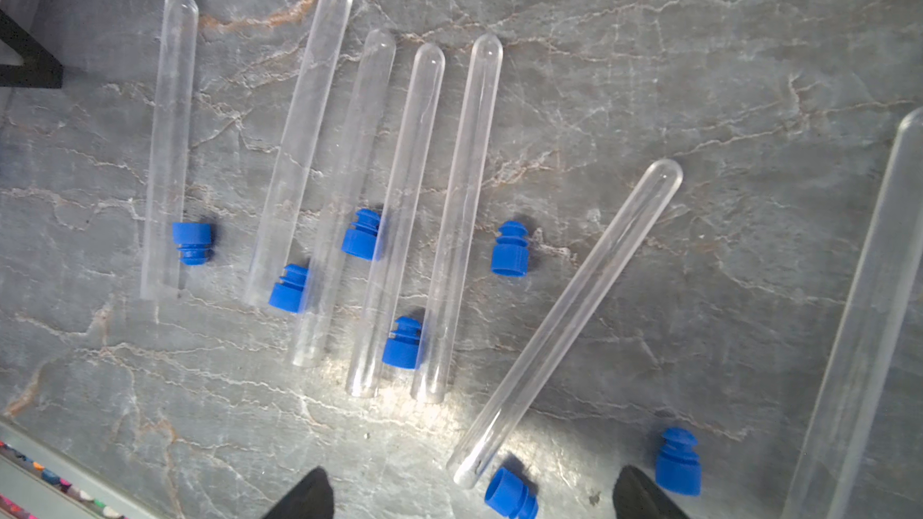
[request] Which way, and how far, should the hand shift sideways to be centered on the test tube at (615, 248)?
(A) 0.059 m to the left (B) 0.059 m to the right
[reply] B
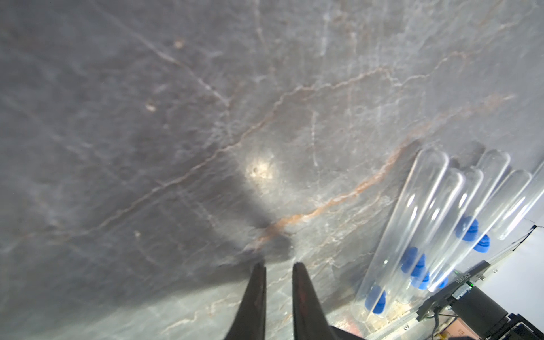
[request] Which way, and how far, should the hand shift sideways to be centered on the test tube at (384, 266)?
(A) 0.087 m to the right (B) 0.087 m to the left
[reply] A
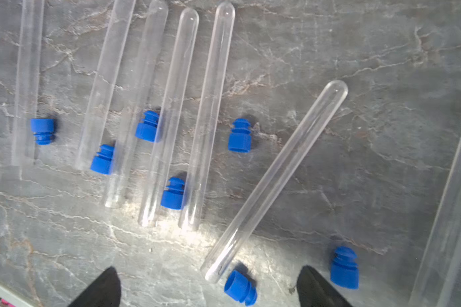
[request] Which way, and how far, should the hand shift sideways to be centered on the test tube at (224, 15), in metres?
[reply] 0.011 m to the right
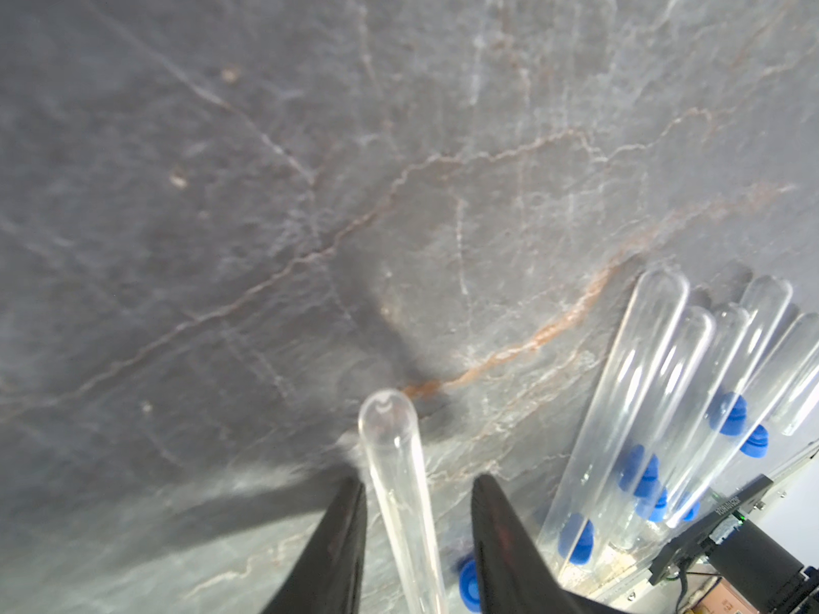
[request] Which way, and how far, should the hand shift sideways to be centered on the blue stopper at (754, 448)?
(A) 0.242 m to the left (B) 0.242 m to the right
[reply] B
